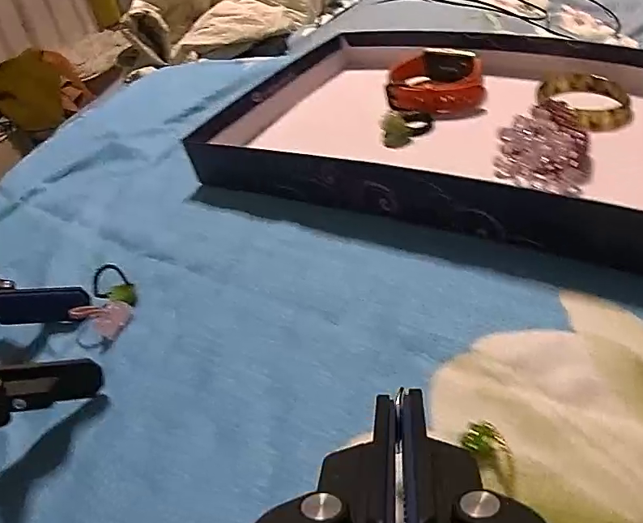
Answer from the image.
Operator: Give me the depth of point (350, 455). Round it.
Robot: About 0.10 m
Operator: In terms of distance from the camera, does point (87, 362) exceed point (311, 162)?
Robot: Nope
Operator: Are the camera and point (427, 237) separated by more than 0.4 m?
Robot: Nope
Operator: Of point (332, 331) and point (551, 465), which lies nearer to the camera?
Robot: Point (551, 465)
Operator: How far from the camera would you say point (194, 8) is? Round it.
Robot: About 0.89 m
